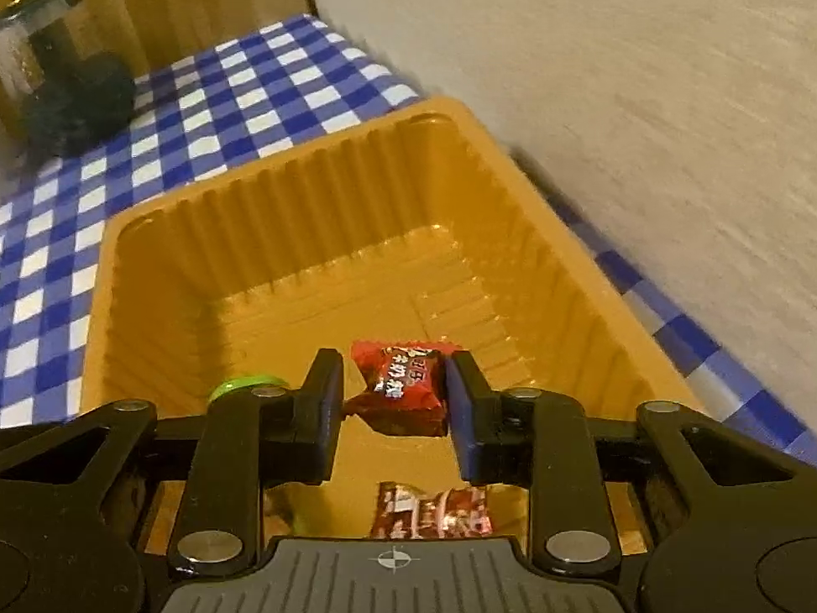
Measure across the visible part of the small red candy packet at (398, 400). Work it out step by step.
True span ≈ 2.1 cm
Endpoints: (394, 435), (406, 342)
Span in the image = √((406 − 394)² + (435 − 342)²) = 94 px
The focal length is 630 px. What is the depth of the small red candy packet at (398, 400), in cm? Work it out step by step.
Distance from the camera = focal length × true span / span in the image = 630 × 2.1 / 94 = 14.1 cm
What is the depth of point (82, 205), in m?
0.494
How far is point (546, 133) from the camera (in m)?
0.341
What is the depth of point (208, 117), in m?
0.558
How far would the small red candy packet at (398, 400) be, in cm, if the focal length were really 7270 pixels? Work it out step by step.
Distance from the camera = focal length × true span / span in the image = 7270 × 2.1 / 94 = 162.4 cm
